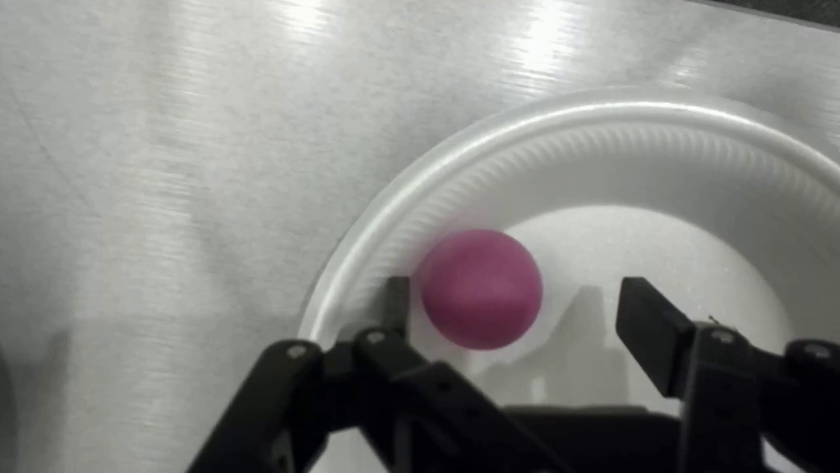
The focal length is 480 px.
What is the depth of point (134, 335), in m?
0.178
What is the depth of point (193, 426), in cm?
18.2
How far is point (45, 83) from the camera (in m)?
0.168
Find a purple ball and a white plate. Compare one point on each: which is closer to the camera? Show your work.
Purple ball: pixel (480, 280), depth ~ 14.8 cm
White plate: pixel (660, 184), depth ~ 17.3 cm
Compare the depths: 14.8 < 17.3
Closer to the camera: purple ball
